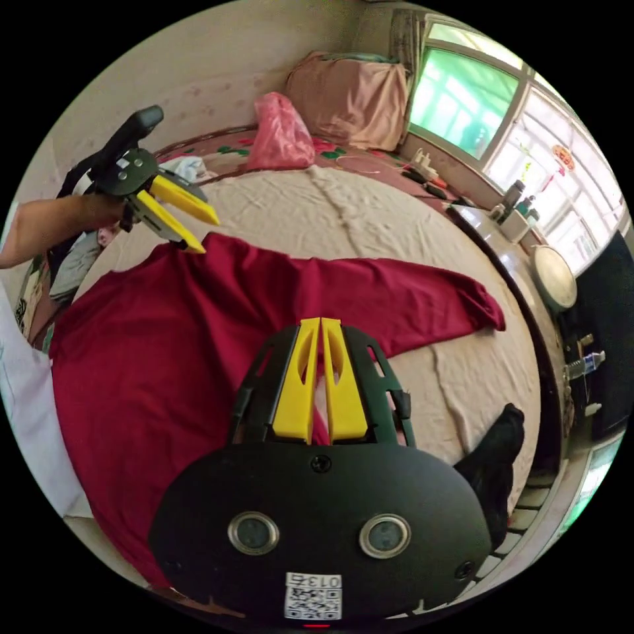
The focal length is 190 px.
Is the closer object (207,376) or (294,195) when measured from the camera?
(207,376)

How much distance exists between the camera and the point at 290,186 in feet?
1.217

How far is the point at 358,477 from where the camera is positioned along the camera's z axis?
1.59 inches

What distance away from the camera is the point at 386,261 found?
11.59 inches

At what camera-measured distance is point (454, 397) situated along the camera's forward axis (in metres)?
0.222

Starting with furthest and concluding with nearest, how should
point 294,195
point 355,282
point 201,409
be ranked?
point 294,195, point 355,282, point 201,409

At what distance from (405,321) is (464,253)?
0.347m

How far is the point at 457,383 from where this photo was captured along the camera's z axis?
9.15 inches

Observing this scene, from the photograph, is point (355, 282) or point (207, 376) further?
point (355, 282)

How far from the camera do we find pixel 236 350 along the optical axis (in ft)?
0.634

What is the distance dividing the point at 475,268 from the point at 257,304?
0.518 m

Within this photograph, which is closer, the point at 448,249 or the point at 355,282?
the point at 355,282

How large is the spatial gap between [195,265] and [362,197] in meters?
0.409

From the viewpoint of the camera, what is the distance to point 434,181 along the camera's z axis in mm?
736

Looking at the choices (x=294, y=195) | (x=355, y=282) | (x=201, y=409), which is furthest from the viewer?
(x=294, y=195)

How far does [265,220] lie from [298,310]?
0.214 m

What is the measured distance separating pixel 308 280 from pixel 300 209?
0.212 meters

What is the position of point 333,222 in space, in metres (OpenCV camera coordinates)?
(0.029, -0.196, 0.331)

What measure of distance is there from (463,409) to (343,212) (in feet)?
1.390

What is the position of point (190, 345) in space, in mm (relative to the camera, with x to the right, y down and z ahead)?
(-156, 28, 193)

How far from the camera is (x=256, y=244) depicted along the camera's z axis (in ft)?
0.921

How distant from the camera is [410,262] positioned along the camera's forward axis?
308 millimetres

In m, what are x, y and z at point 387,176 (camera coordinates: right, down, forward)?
(0.328, -0.687, 0.677)
